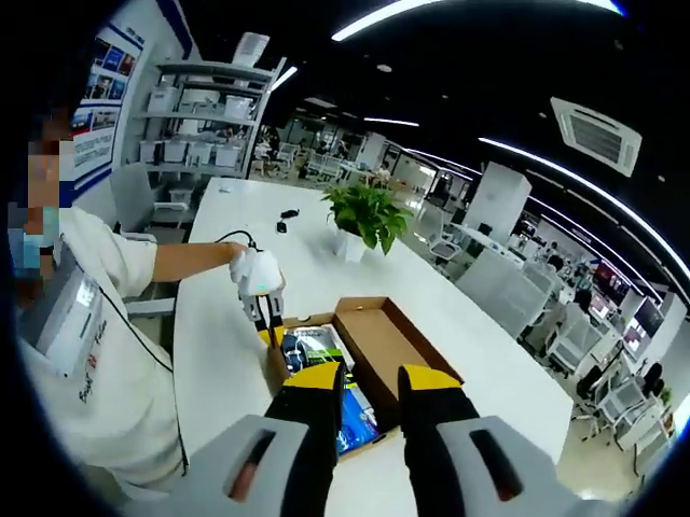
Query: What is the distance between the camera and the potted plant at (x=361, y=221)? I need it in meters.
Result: 0.839
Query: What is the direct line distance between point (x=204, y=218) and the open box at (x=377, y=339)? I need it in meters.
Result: 0.900
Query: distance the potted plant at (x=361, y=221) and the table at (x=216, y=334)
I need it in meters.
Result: 0.621
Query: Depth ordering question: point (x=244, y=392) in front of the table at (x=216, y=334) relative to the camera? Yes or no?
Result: yes
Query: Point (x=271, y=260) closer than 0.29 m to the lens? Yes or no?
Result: no
